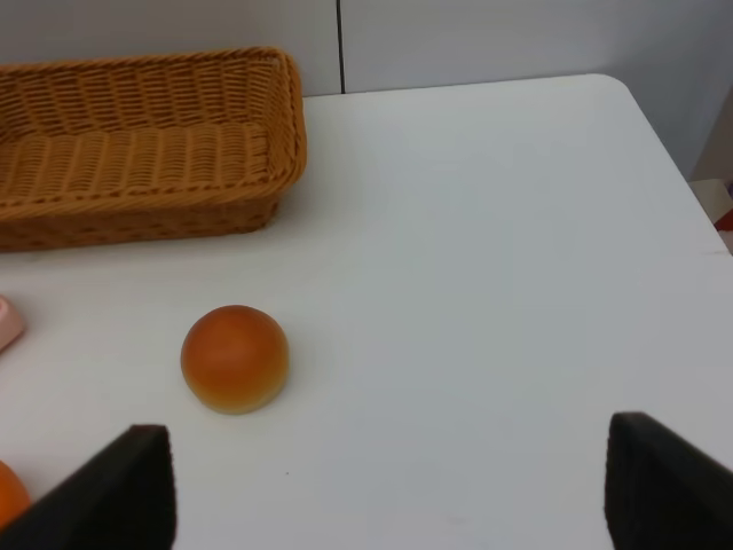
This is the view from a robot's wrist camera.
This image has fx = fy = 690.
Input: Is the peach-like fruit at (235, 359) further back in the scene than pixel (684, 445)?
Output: Yes.
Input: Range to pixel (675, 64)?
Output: Maybe 27.9 inches.
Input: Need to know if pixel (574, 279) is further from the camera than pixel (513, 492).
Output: Yes.
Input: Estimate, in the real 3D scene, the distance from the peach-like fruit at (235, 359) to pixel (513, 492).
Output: It's about 7.1 inches.
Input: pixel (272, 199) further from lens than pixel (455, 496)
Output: Yes.
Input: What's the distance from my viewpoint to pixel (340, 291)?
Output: The depth is 20.1 inches.
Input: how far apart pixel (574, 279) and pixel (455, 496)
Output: That's roughly 7.8 inches.
